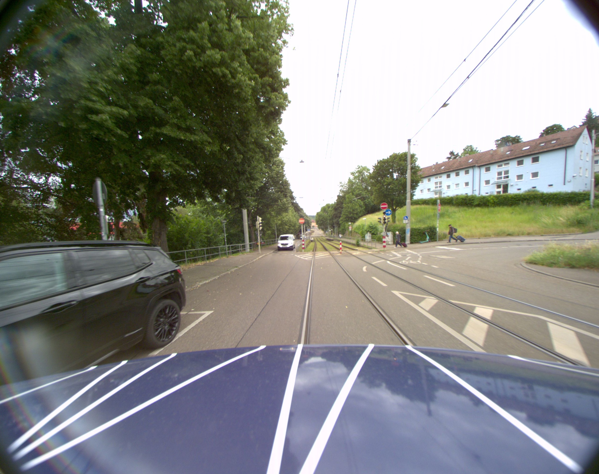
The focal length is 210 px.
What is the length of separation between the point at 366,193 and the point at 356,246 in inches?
1676

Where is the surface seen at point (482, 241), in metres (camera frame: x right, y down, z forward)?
(16.08, 0.19, 18.63)

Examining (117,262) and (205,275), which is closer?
(117,262)

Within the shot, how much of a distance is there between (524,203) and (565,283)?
31929mm

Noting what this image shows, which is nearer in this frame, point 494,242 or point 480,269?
point 480,269

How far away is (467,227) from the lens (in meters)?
24.3

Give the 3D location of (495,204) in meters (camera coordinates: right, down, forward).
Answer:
(31.22, -5.50, 33.65)

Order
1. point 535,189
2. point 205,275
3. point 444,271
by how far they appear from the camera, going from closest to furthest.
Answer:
point 444,271 → point 205,275 → point 535,189

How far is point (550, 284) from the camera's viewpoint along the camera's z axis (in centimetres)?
627

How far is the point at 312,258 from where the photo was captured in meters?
16.0

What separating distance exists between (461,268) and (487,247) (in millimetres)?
9622

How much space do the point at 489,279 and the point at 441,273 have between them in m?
1.48

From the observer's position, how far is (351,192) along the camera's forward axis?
70371mm

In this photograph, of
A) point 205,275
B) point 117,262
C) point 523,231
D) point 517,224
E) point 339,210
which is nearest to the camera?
point 117,262

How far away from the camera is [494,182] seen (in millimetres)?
43206

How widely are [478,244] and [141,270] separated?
22448 mm

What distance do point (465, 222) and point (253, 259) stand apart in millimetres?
27906

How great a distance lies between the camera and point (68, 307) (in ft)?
6.79

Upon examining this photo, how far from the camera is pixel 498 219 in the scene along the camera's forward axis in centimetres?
2616

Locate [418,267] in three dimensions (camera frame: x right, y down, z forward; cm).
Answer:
(564, 135, 1008)

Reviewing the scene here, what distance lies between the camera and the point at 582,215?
19603mm

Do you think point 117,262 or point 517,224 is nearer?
point 117,262

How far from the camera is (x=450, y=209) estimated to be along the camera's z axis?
3682 cm
